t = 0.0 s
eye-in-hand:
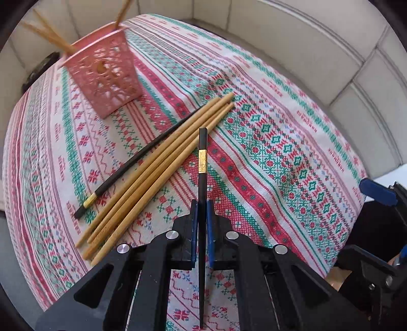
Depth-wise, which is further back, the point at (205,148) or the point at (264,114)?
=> the point at (264,114)
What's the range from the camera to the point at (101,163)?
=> 15.2 centimeters
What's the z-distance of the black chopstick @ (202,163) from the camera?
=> 12.8 centimeters
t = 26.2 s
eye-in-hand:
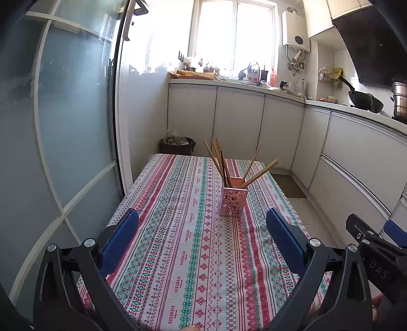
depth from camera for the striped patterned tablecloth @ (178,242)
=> 35.5 centimeters
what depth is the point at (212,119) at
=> 126.3 centimeters
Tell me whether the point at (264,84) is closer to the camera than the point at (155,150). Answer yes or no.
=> no
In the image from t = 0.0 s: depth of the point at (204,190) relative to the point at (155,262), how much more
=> 6.6 centimeters
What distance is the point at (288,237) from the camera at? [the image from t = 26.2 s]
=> 7.4 centimeters
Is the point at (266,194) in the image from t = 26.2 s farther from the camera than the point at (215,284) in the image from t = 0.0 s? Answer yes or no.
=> yes
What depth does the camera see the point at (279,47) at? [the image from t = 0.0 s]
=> 53.5 centimeters
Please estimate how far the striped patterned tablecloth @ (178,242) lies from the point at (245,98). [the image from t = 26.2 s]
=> 117.2 centimeters
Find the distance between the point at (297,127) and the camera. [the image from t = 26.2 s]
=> 121.4 centimeters
